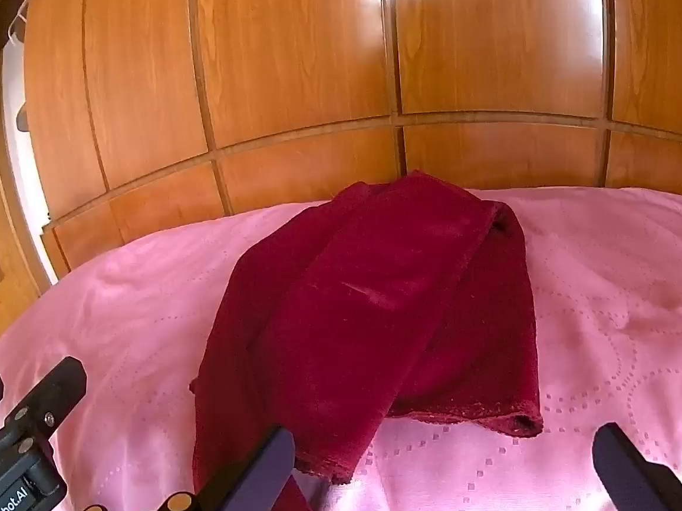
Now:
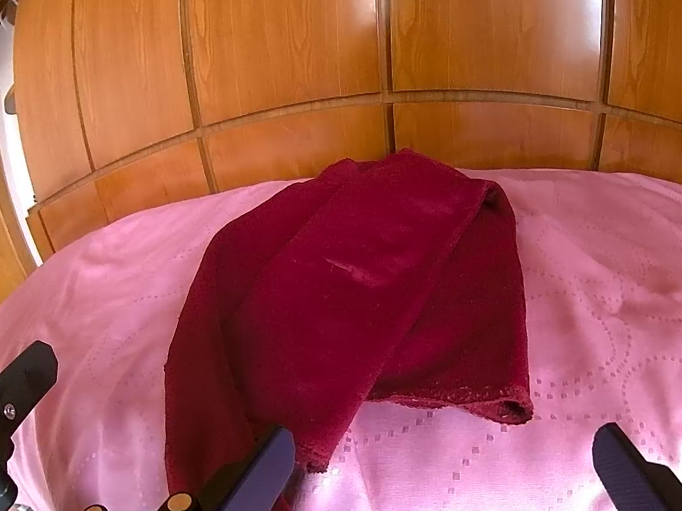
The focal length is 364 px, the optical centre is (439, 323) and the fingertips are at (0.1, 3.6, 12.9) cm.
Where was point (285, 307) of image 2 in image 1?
[308, 329]
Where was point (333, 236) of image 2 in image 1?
[349, 260]
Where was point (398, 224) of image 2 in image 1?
[411, 247]
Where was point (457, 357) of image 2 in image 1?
[470, 375]
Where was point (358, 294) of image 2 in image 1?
[375, 316]
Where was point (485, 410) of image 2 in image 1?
[497, 424]
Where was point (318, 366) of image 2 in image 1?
[340, 385]
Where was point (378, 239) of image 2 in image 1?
[392, 262]
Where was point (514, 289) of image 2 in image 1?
[523, 309]
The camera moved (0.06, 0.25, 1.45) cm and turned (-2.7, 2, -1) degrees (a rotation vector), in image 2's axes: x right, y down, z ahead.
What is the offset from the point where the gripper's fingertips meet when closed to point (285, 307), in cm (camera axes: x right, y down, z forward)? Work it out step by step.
Match in image 1: (308, 329)
Lens distortion: small
With the camera's turn undone = (308, 329) rotated by (2.7, -2, 1) degrees = (293, 309)
Disparity in x = 293 − 285 = 8 px, too small to triangulate
Estimated depth ≈ 23.2 cm
Right of the camera ≈ -10.5 cm
Down from the camera ≈ -1.1 cm
Offset = (right, down, depth) − fingertips = (-10.5, -1.1, 23.2) − (0.1, 3.6, 12.9) = (-10.6, -4.7, 10.3) cm
If I closed now, would that point be between the fingertips? no
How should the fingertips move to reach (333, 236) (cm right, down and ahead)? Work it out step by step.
Match in image 1: (349, 260)
Lens distortion: small
With the camera's turn undone = (349, 260) rotated by (2.7, -2, 1) degrees = (336, 240)
Disparity in y = 240 − 236 = 4 px, too small to triangulate
Estimated depth ≈ 29.1 cm
Right of the camera ≈ -9.0 cm
Down from the camera ≈ -7.4 cm
Offset = (right, down, depth) − fingertips = (-9.0, -7.4, 29.1) − (0.1, 3.6, 12.9) = (-9.1, -11.0, 16.2) cm
If I closed now, would that point be between the fingertips? no
